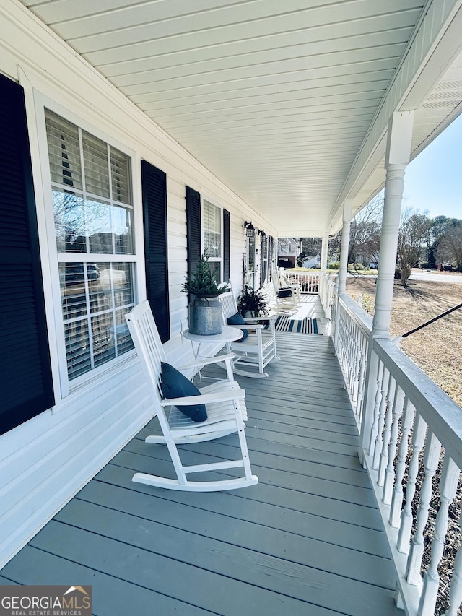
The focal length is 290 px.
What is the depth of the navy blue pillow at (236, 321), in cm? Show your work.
Opposite edges: (232, 315), (245, 340)
True size ≈ 36.8 cm
Size in the image = sqrt((245 - 232)^2 + (340 - 315)^2) = 28 px
Distance from the camera = focal length * true size / size in the image = 290 * 36.8 / 28 = 381.1 cm
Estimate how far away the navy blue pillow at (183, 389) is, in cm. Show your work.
Opposite edges: (161, 362), (204, 421)
True size ≈ 45.5 cm
Size in the image = sqrt((204 - 161)^2 + (421 - 362)^2) = 73 px
Distance from the camera = focal length * true size / size in the image = 290 * 45.5 / 73 = 180.8 cm
